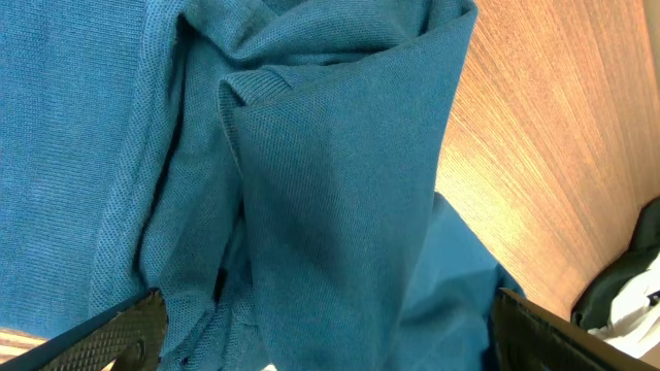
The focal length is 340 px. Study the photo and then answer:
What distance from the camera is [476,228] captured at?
0.318 m

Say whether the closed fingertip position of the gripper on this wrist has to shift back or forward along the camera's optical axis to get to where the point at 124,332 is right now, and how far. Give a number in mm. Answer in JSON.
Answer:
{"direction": "back", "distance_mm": 19}

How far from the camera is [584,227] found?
0.459 m

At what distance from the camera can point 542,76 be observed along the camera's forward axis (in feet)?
1.027

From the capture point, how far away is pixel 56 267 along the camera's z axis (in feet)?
0.428

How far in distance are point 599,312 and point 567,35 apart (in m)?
0.488

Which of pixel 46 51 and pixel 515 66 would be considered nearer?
pixel 46 51

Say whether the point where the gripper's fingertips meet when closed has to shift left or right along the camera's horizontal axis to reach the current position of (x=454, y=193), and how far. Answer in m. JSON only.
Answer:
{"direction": "right", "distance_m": 0.107}

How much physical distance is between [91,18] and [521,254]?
42.5cm

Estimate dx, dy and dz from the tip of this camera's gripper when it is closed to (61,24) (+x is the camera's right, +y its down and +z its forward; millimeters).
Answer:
(-100, -95, 29)

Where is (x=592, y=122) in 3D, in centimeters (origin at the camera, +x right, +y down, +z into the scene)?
(31.1, -7.6, 39.3)

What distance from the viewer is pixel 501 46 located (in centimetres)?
27.1

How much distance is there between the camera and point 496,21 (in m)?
0.260

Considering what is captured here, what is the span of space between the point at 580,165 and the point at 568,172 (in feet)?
0.090

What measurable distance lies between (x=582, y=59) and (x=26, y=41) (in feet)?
1.449

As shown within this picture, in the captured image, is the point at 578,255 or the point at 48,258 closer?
the point at 48,258

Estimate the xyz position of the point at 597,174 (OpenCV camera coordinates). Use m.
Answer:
(0.355, -0.016, 0.440)

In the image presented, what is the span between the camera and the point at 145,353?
0.087m

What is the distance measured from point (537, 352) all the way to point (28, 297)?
0.585 feet

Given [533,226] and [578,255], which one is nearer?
[533,226]

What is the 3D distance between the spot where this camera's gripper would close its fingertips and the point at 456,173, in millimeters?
218

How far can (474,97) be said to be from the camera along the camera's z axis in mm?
269

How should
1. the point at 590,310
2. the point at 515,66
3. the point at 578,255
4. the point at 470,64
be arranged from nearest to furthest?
the point at 470,64 < the point at 515,66 < the point at 578,255 < the point at 590,310

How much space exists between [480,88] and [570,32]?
14.0 centimetres

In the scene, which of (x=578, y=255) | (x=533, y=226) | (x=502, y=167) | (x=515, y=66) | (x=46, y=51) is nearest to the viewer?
(x=46, y=51)

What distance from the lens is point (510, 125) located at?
30.5 centimetres

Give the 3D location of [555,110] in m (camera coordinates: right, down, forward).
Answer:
(0.231, -0.078, 0.341)
